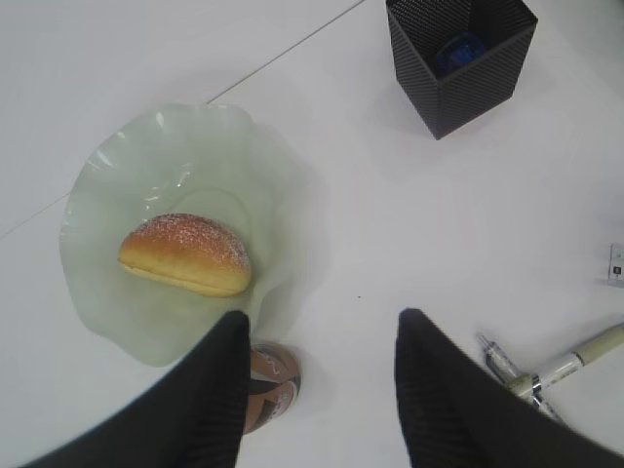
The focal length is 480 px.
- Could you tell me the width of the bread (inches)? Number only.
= 2.3
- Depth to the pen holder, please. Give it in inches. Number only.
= 13.3
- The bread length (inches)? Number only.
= 4.1
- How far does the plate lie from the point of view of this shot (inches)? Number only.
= 17.5
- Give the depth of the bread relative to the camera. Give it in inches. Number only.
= 14.9
